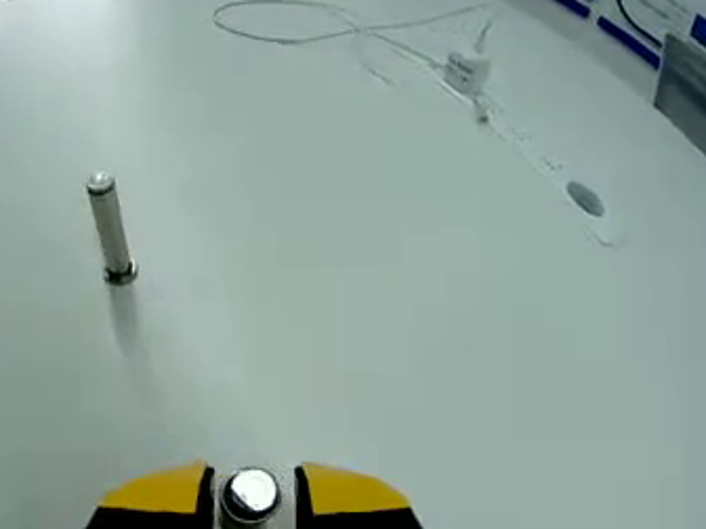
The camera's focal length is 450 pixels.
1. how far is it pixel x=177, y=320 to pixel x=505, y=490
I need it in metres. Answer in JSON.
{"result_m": 0.165}
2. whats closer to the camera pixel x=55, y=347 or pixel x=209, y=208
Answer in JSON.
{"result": "pixel x=55, y=347"}
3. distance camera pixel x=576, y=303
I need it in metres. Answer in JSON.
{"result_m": 0.255}
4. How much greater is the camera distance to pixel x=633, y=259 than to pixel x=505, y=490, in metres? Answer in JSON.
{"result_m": 0.139}
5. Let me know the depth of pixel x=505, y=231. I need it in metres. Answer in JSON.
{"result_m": 0.280}
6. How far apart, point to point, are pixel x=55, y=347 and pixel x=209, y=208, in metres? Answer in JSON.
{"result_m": 0.111}
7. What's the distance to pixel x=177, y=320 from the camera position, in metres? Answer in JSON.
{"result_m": 0.182}
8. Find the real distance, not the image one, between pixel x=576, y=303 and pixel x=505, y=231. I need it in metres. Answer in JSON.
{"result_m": 0.067}
